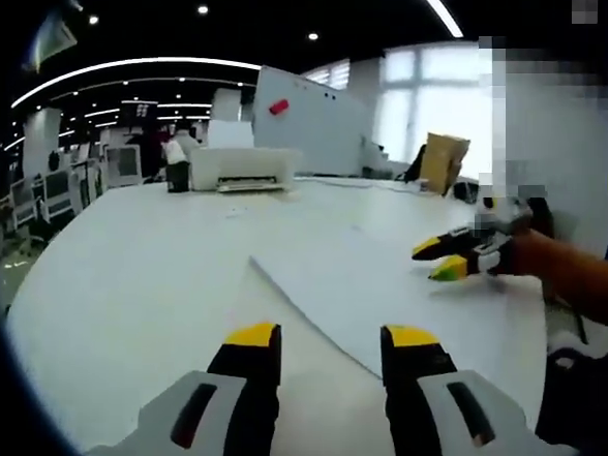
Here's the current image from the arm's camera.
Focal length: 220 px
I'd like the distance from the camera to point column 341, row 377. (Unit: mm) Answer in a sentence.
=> The camera sees point column 341, row 377 at a depth of 132 mm.
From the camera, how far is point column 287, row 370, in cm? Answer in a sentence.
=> Seen from the camera, point column 287, row 370 lies at a depth of 13.7 cm.
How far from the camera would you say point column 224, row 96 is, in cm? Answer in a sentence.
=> From the lens, point column 224, row 96 is about 474.8 cm away.
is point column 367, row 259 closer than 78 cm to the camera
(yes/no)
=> yes
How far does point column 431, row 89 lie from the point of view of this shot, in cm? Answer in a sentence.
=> Point column 431, row 89 is at a depth of 194.0 cm.
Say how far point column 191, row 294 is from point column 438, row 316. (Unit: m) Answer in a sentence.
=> The distance of point column 191, row 294 from point column 438, row 316 is about 0.271 m.
